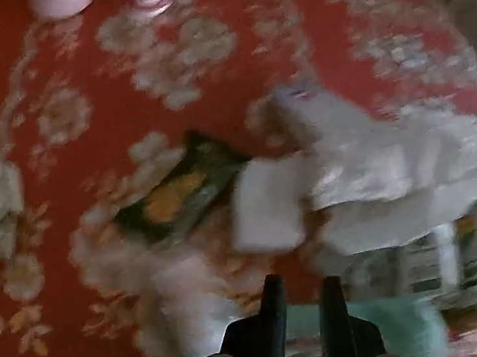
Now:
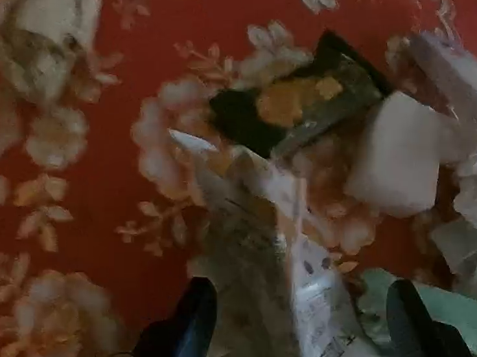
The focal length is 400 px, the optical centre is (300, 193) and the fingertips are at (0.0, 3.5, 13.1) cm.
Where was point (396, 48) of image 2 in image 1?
[256, 110]
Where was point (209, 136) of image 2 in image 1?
[123, 244]
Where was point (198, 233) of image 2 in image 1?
[136, 314]
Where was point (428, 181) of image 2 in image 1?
[293, 223]
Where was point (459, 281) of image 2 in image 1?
[349, 288]
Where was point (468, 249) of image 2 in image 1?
[344, 264]
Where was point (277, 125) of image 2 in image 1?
[164, 222]
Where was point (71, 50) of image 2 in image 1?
[11, 217]
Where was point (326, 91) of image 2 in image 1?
[194, 182]
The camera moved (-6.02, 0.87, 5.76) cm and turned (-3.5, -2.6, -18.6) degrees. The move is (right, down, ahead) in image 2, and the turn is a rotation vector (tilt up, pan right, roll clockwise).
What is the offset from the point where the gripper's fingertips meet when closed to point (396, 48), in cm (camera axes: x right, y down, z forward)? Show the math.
Match in image 1: (256, 110)
Lens distortion: too large to triangulate
Estimated depth ≈ 25.8 cm
Right of the camera ≈ 6.7 cm
Down from the camera ≈ -10.1 cm
Offset = (right, down, depth) - fingertips = (6.7, -10.1, 25.8) - (0.0, 3.5, 13.1) = (6.7, -13.6, 12.7) cm
If I closed now, would that point be between the fingertips? no
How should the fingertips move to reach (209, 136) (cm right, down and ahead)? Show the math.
Match in image 1: (123, 244)
Lens distortion: too large to triangulate
Estimated depth ≈ 18.1 cm
Right of the camera = (x - centre x) × depth / focal length = (209 - 300) × 18.1 / 400 = -4.1 cm
Down from the camera = (y - centre y) × depth / focal length = (136 - 193) × 18.1 / 400 = -2.6 cm
Offset = (right, down, depth) - fingertips = (-4.1, -2.6, 18.1) - (0.0, 3.5, 13.1) = (-4.1, -6.1, 5.0) cm
If I closed now, would that point be between the fingertips? no
